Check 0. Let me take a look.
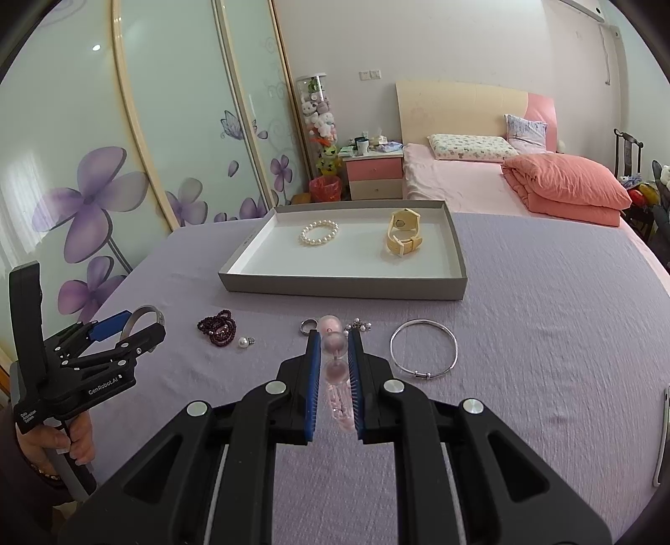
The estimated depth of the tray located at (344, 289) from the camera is 30.4 centimeters.
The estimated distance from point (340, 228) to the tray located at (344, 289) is 17.0 centimeters.
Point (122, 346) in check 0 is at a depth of 14.4 centimeters.
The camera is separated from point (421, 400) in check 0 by 6.8 centimeters.
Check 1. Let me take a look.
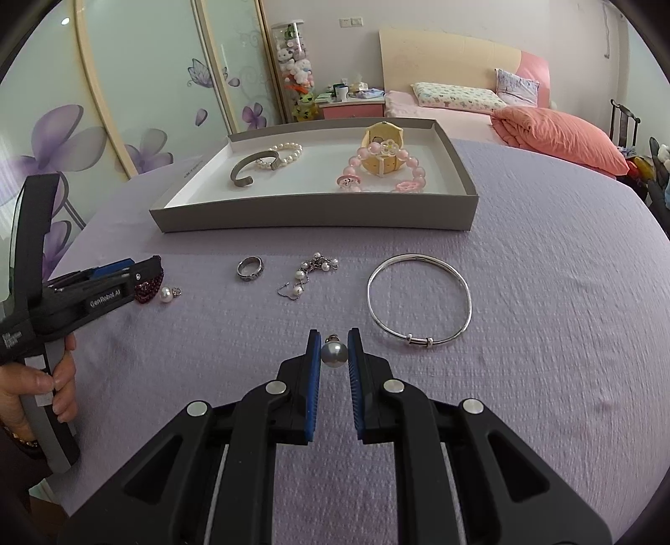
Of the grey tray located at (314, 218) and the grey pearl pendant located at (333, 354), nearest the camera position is the grey pearl pendant.
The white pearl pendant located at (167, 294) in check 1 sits 18.2 centimeters from the camera.
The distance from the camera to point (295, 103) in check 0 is 189.2 centimeters.
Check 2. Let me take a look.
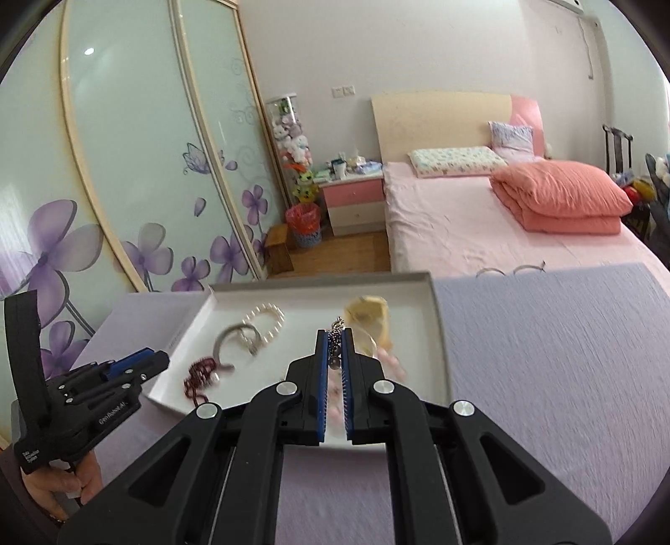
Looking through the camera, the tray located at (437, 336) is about 24.1 centimeters away.
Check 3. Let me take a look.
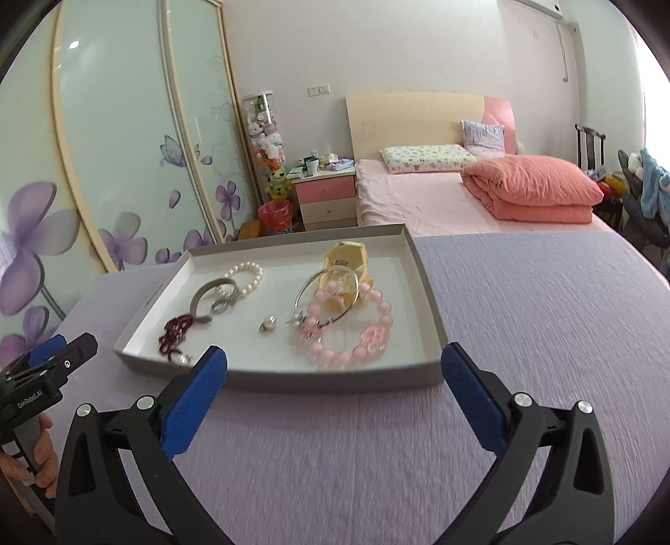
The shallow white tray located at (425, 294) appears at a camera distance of 23.0 centimeters.
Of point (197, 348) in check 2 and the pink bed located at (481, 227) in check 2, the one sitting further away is the pink bed located at (481, 227) in check 2.
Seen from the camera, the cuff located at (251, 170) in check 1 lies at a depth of 31.4 centimeters.
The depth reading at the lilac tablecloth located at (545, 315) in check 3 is 19.8 centimeters.
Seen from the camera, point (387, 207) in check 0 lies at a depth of 44.2 centimeters.
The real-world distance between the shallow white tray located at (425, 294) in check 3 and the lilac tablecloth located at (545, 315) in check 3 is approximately 13.8 centimeters.
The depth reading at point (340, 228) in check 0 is 44.4 centimeters.
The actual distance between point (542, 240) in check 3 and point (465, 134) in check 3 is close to 187.7 centimeters.
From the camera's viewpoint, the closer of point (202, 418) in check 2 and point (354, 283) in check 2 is point (202, 418) in check 2.
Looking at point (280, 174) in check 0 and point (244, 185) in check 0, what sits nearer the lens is point (244, 185) in check 0.
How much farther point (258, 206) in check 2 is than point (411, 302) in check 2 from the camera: 147.7 centimeters.
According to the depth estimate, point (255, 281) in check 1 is 18.8 centimeters from the camera.
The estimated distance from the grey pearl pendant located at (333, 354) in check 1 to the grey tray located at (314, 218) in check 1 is 12.5 centimeters.
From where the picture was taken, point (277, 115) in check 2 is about 169.9 centimeters away.
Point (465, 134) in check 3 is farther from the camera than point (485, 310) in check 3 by 145.1 centimeters.
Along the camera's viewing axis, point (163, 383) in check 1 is 13.9 centimeters out.
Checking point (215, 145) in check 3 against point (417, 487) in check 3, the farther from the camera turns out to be point (215, 145) in check 3.
